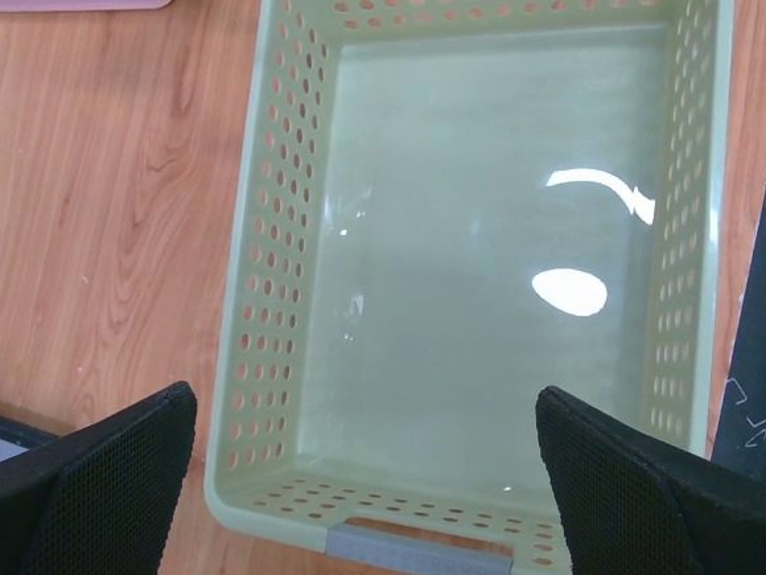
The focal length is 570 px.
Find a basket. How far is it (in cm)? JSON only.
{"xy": [474, 234], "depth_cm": 32.6}
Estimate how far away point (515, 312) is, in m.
0.315
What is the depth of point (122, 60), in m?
0.415
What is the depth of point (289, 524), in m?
0.257
